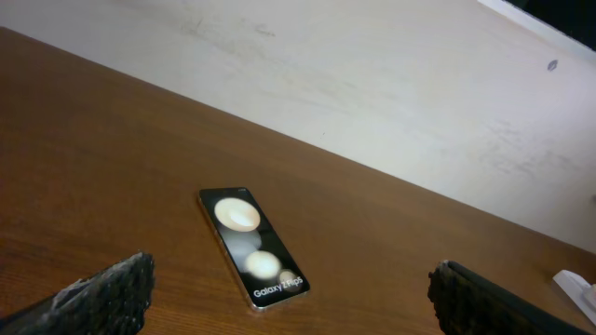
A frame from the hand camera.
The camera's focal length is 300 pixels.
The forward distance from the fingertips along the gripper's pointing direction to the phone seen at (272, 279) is 15.4 cm.
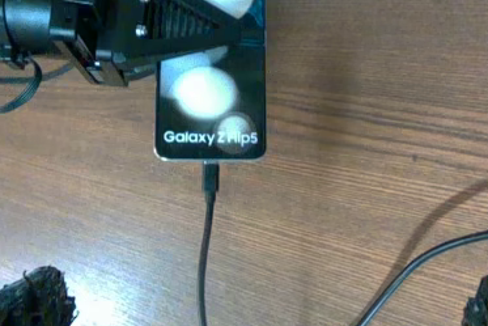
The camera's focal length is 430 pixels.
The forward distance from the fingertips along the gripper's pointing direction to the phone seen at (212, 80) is 19.2 cm.
